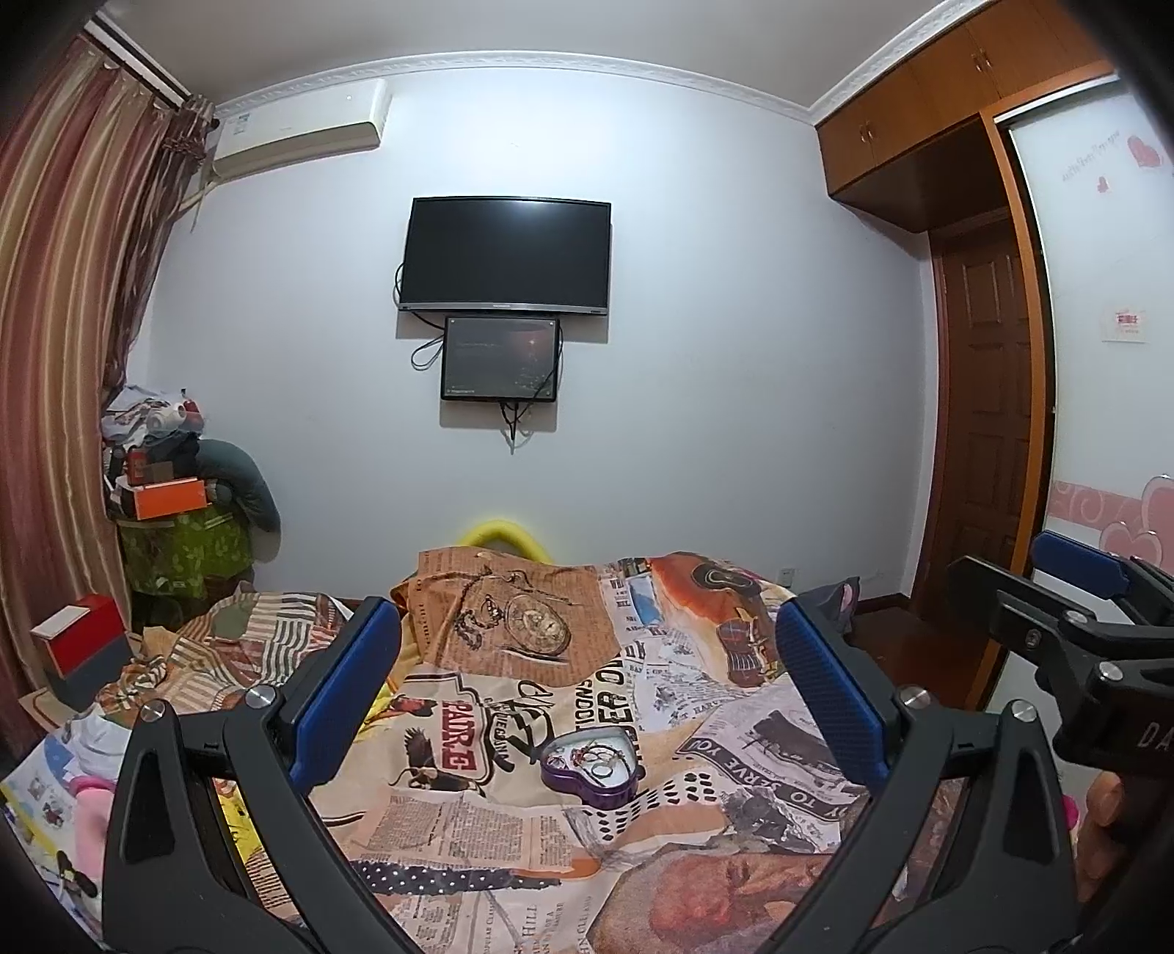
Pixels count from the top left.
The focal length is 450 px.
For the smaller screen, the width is 15.8 in.
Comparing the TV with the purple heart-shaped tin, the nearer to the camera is the purple heart-shaped tin.
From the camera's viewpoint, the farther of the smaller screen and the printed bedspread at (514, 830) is the smaller screen.
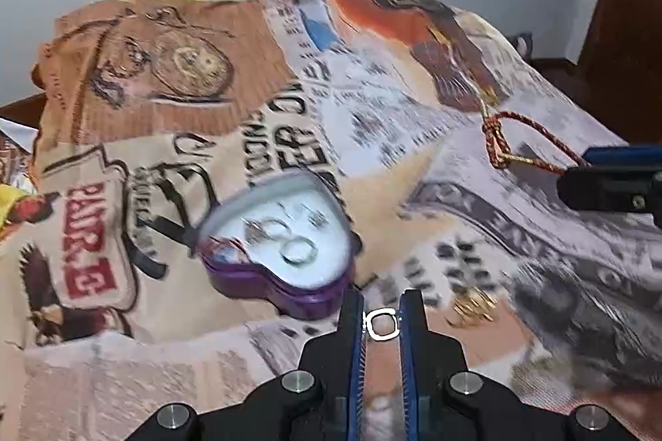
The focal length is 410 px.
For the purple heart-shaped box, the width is 3.8 in.
